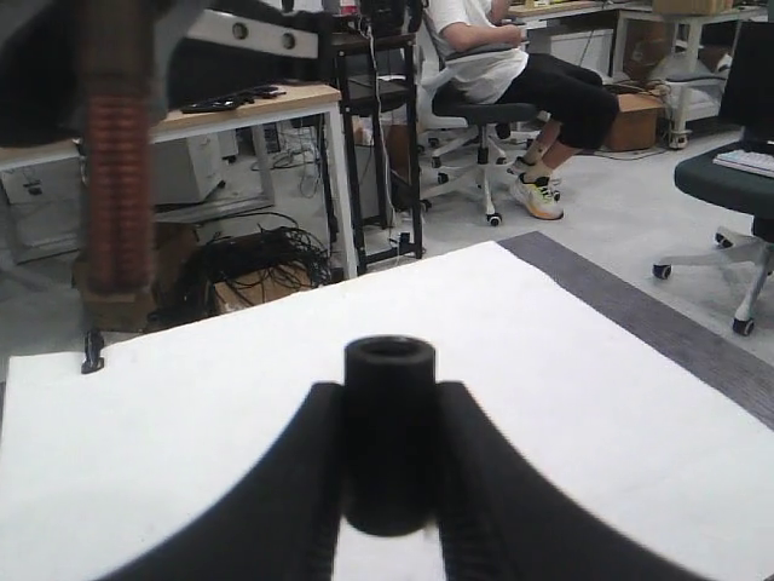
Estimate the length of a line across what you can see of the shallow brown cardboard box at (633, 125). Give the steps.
Physical size ≈ 28.2 cm
Edge pixels: (629, 150), (639, 95)
Size in pixels = √((639 - 629)² + (150 - 95)²) = 56 px
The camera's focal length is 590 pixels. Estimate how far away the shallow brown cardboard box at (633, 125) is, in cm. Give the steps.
Distance from the camera = focal length × physical size / size in pixels = 590 × 28.2 / 56 = 297.1 cm
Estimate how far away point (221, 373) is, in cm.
61.0
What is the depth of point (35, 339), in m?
2.012
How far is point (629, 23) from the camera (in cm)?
322.5
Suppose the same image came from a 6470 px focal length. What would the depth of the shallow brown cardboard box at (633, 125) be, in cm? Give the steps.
Distance from the camera = focal length × physical size / size in pixels = 6470 × 28.2 / 56 = 3258.1 cm
